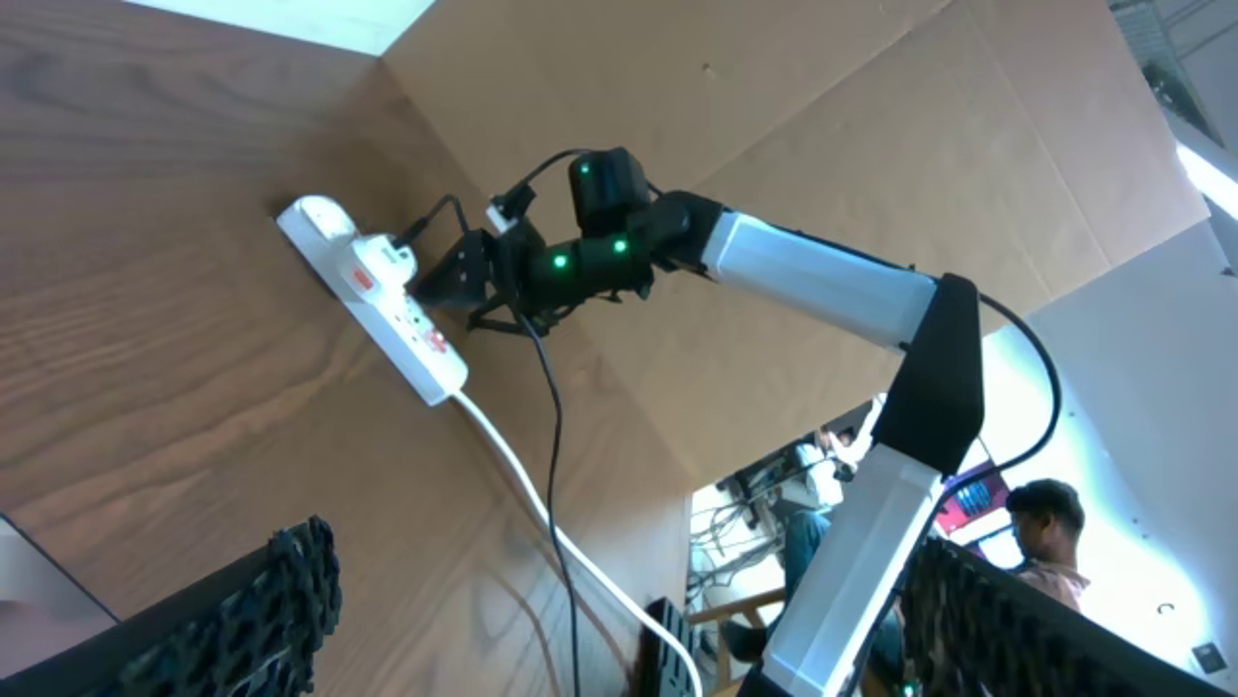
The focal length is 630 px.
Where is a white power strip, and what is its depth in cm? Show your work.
Position in the image: (316, 223)
Opposite edges: (307, 196), (463, 381)
Apparent span = sqrt((463 - 307)^2 + (381 - 196)^2) = 242 px
Real span: about 20.6 cm
Distance from the camera = focal length * real span / apparent span = 630 * 20.6 / 242 = 53.6 cm
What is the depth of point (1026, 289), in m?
0.86
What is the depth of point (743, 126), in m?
0.85
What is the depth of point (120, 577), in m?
0.29
